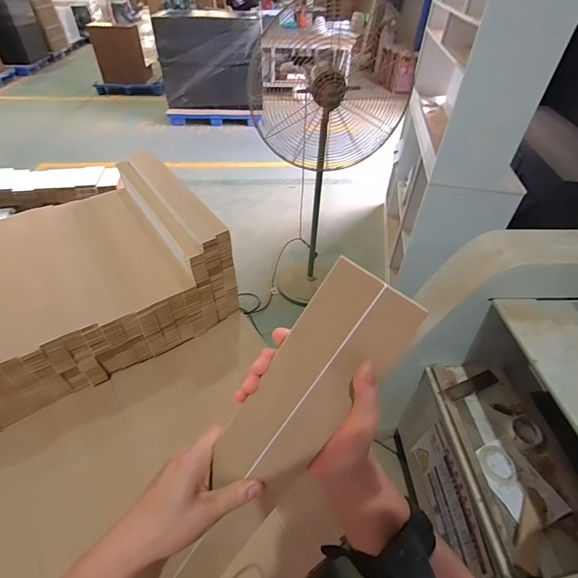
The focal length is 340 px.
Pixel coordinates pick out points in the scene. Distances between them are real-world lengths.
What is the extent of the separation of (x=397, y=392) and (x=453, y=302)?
0.561 meters

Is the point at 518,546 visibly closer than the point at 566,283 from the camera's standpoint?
Yes

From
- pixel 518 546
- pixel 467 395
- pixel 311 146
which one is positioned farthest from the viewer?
pixel 311 146

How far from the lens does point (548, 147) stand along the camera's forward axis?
5.469 feet

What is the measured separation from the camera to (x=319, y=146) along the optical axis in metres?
1.634

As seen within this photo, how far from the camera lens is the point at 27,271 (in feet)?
2.782

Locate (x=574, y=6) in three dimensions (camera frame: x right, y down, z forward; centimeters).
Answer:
(85.1, -84.0, 102.4)

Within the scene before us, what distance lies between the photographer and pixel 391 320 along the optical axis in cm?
26.1

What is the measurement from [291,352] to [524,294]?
3.004 ft

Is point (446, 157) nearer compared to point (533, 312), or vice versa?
point (533, 312)

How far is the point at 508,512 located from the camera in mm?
838

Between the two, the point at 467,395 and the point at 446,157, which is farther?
the point at 446,157

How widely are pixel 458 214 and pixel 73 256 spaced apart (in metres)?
1.540

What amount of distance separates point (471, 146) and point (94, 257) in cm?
144.1

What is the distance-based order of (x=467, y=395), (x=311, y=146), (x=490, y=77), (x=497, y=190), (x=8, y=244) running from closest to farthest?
(x=8, y=244) < (x=467, y=395) < (x=490, y=77) < (x=497, y=190) < (x=311, y=146)

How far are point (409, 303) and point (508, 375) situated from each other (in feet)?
3.638

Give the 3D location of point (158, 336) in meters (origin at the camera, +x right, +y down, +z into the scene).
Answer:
(-0.338, 0.123, 0.890)

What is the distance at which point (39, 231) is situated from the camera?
968 millimetres

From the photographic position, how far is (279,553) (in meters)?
0.639

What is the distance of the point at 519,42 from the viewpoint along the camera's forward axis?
1115 millimetres

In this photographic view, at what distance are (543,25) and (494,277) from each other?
83.6cm

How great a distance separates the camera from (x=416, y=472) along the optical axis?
4.076 feet

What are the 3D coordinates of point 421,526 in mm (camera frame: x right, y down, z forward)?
(125, 223, 323)
